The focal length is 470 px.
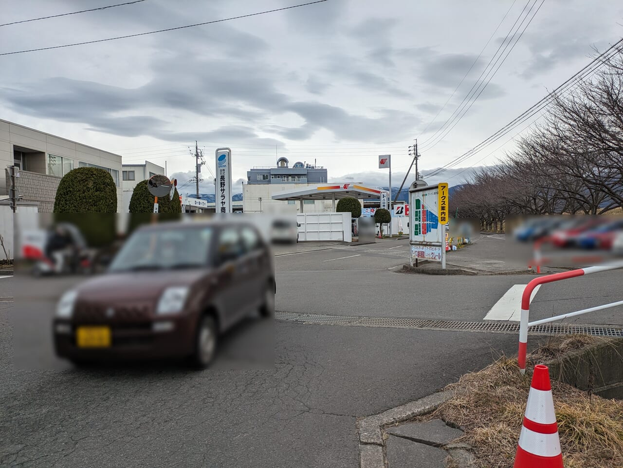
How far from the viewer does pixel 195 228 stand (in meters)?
0.67

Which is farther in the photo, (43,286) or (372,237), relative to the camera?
(372,237)

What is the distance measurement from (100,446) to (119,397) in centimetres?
132

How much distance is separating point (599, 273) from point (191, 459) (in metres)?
12.4

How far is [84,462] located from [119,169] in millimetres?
29241

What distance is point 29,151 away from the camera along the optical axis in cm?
3306

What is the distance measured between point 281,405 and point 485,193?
4.83 meters

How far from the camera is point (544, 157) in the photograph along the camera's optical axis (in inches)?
61.1

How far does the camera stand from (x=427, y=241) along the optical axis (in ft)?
52.1

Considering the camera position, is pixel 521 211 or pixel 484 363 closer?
pixel 521 211

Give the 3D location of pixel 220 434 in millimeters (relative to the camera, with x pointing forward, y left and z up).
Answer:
(5230, 1016, -2244)

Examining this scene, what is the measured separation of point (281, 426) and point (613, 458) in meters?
3.37

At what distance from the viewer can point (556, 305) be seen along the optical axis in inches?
379

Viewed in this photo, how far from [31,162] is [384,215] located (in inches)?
1188

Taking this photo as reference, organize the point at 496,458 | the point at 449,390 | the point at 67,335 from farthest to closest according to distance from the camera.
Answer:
the point at 449,390
the point at 496,458
the point at 67,335

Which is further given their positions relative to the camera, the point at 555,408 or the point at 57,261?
the point at 555,408

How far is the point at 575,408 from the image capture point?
508 centimetres

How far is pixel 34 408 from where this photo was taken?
592 cm

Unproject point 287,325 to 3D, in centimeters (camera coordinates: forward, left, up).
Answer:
(916, 47, -178)

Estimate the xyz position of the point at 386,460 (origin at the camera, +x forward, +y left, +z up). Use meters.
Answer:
(4.73, -0.76, -2.29)

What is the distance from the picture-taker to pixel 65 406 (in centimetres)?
595

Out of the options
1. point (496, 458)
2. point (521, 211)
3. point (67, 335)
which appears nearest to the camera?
point (67, 335)

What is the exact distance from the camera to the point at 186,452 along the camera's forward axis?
16.2 feet
